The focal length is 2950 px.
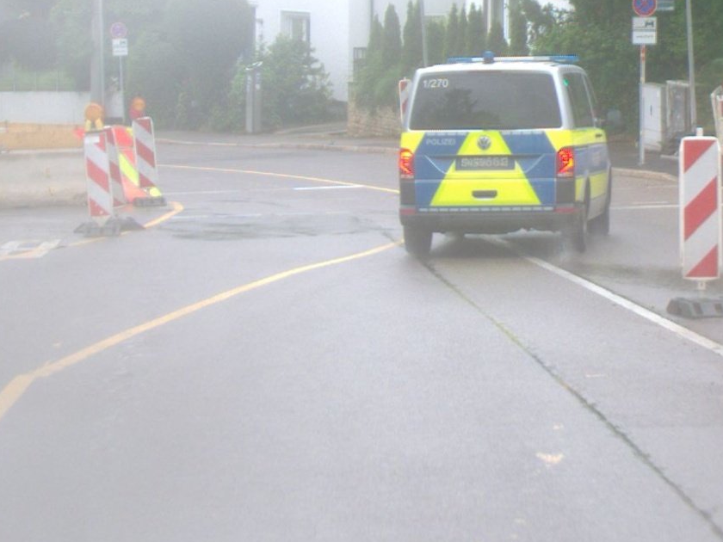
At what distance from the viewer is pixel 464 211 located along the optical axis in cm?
2891

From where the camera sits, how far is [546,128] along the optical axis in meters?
28.7

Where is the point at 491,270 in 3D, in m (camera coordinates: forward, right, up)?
(26.64, 1.18, 0.01)

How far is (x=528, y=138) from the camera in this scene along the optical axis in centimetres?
2858

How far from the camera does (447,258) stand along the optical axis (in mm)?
28850

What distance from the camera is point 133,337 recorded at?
19.6 metres

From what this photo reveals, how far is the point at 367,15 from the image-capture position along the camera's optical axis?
249 feet

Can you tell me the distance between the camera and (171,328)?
2060 centimetres

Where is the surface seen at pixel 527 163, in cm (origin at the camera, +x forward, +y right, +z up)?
(2872, 161, 103)

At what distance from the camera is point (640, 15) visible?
5815 centimetres

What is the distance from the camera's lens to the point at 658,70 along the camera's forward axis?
57750 millimetres

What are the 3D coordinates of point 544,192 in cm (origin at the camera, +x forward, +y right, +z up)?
(2846, 176, 75)
